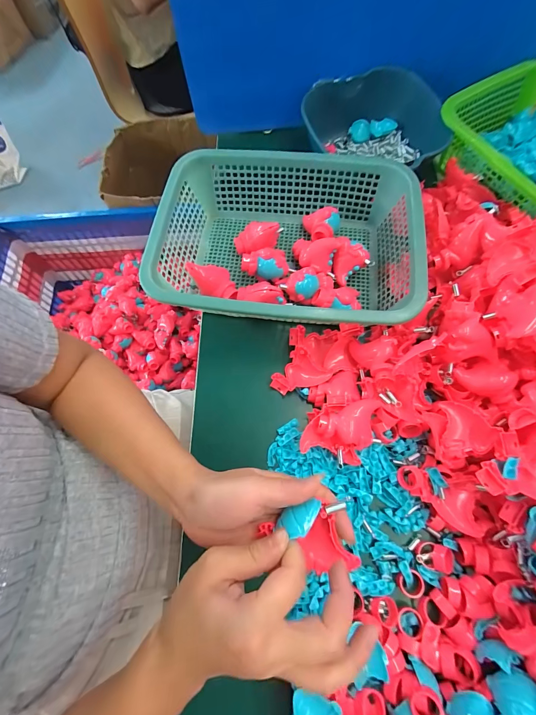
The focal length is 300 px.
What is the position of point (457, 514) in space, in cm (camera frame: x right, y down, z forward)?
(20.4, 16.9, 32.8)

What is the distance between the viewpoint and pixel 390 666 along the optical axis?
28.7cm

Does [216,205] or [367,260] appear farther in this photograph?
[216,205]

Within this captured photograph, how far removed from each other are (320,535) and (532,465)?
0.706 ft

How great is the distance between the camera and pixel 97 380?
0.308 metres

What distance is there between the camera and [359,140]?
1.886ft

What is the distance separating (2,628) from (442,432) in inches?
16.23

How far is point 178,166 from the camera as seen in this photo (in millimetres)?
434

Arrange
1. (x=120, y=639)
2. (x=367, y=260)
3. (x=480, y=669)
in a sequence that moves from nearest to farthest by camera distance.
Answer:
(x=480, y=669), (x=120, y=639), (x=367, y=260)

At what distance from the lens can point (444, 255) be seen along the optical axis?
1.344ft

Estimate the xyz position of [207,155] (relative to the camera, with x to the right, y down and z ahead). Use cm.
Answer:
(-8.8, -29.5, 44.5)

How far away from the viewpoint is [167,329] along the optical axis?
0.896 meters

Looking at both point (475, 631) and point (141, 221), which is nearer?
point (475, 631)

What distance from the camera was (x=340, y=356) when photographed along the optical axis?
398 millimetres

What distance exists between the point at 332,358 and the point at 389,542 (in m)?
0.219

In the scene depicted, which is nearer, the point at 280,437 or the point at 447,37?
the point at 280,437

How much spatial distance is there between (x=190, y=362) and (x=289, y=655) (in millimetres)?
829

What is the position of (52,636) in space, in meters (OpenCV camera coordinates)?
(-0.182, 0.236, 0.258)

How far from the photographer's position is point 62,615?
10.39 inches

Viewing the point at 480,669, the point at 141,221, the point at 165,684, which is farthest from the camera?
the point at 141,221

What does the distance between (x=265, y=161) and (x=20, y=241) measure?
94.6 centimetres

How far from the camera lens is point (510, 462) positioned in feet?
0.967

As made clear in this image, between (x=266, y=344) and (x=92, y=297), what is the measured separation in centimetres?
88.4
